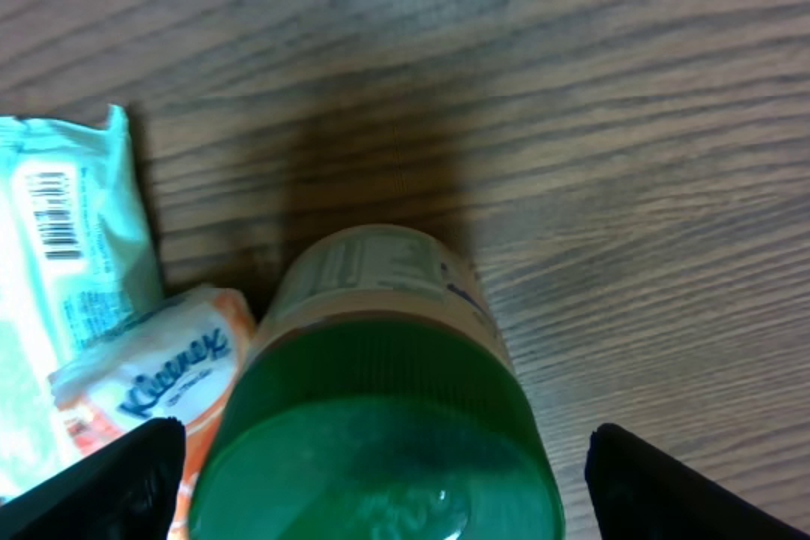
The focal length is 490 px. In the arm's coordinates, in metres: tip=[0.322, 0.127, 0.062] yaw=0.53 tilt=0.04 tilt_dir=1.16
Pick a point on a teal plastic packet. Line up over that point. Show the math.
Teal plastic packet: at (35, 260)
Where the gripper would land: (382, 292)
Offset right in the image: about -0.095 m
Offset up in the image: about 0.020 m
Image right, in the arm's axes = (cos(yaw), sin(yaw)) = (cos(0.53), sin(0.53)) = (0.863, 0.506)
Image up, in the arm's axes = (-sin(yaw), cos(yaw)) = (-0.506, 0.863)
Move = offset right * image right + offset up * image up = -0.095 * (0.863, 0.506) + 0.020 * (-0.506, 0.863) = (-0.092, -0.031) m
New position = tip + move = (0.322, 0.127) + (-0.092, -0.031) = (0.230, 0.096) m
Distance to move = sqrt((-0.092)^2 + (-0.031)^2) = 0.097 m
Already lined up (within 0.02 m)? 0.097 >= 0.02, so no
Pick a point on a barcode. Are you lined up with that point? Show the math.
Barcode: at (48, 185)
Where the gripper would land: (382, 292)
Offset right in the image: about -0.087 m
Offset up in the image: about 0.040 m
Image right, in the arm's axes = (cos(yaw), sin(yaw)) = (cos(0.53), sin(0.53)) = (0.863, 0.506)
Image up, in the arm's axes = (-sin(yaw), cos(yaw)) = (-0.506, 0.863)
Move = offset right * image right + offset up * image up = -0.087 * (0.863, 0.506) + 0.040 * (-0.506, 0.863) = (-0.095, -0.010) m
New position = tip + move = (0.322, 0.127) + (-0.095, -0.010) = (0.227, 0.117) m
Distance to move = sqrt((-0.095)^2 + (-0.010)^2) = 0.096 m
Lined up (within 0.02 m)? 0.096 >= 0.02, so no
